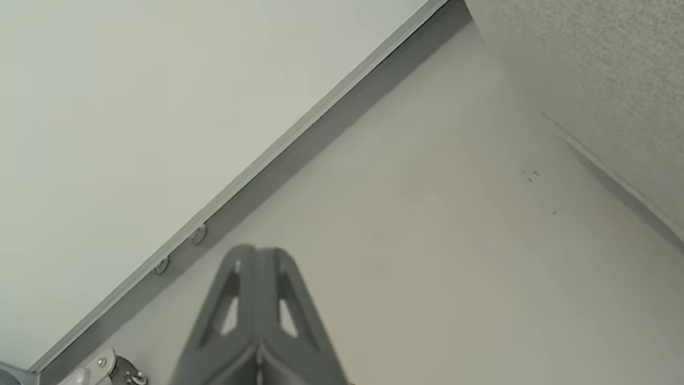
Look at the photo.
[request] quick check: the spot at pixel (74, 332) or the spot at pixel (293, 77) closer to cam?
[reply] spot at pixel (293, 77)
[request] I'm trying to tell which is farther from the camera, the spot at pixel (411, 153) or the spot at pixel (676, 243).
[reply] spot at pixel (411, 153)
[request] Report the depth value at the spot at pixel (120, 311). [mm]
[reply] 956
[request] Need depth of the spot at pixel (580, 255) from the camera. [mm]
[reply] 545
